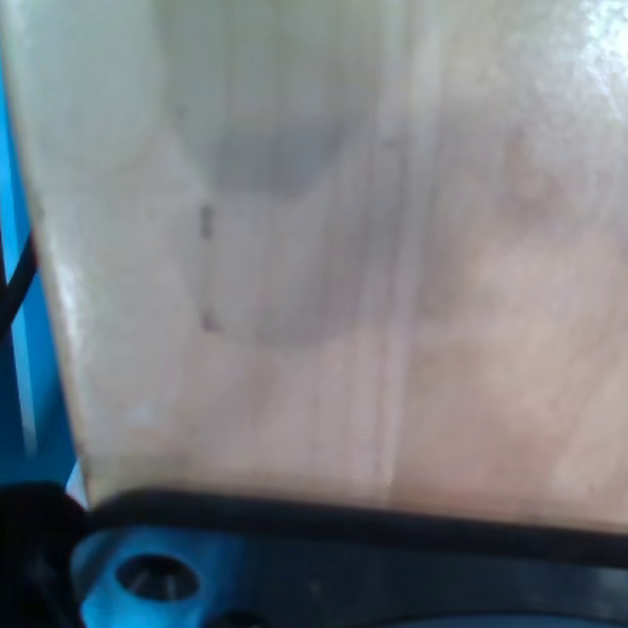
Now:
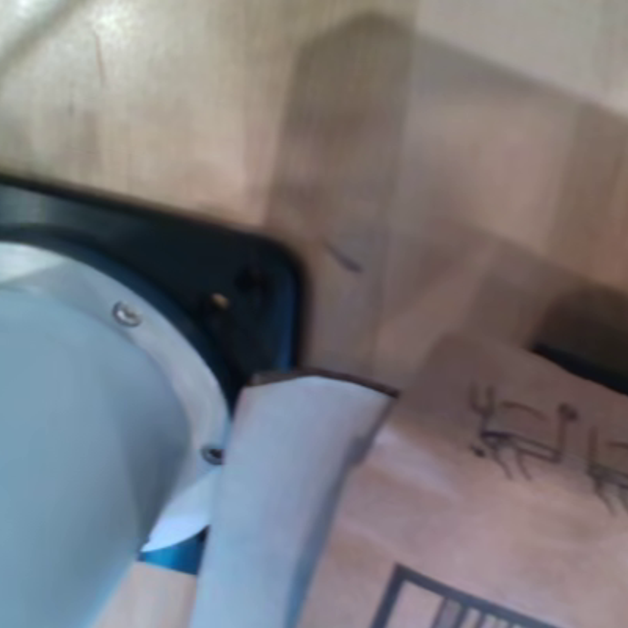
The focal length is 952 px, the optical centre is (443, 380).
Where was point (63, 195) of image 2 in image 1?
[609, 556]
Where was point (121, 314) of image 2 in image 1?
out of view
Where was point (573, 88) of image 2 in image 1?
out of view
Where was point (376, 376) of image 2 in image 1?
out of view
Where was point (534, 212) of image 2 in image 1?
out of view
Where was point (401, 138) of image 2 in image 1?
out of view
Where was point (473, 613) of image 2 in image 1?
out of view
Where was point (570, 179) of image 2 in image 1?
out of view
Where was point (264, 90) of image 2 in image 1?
out of view
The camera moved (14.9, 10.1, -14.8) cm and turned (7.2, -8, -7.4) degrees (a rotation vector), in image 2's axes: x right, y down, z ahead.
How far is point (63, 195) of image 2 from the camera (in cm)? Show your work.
In image 1: (609, 556)
Lens distortion: small
Without the rotation = (609, 556) rotated by (-7.2, 8, 7.4) degrees = (724, 722)
Disparity in x = 724 − 63 = 661 px
Pixels from centre = 724 − 443 = 281 px
Depth = (focal length × move right − pixels from centre × move ahead) ÷ disparity = (952 × 14.9 − 281 × (-14.8)) ÷ 661 = (14184.8 − (-4158.8)) ÷ 661 = 18343.6 ÷ 661 = 27.8 cm
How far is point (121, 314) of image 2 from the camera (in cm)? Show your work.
In image 1: out of view, so can't triangulate
Estimated depth ≈ 28.3 cm
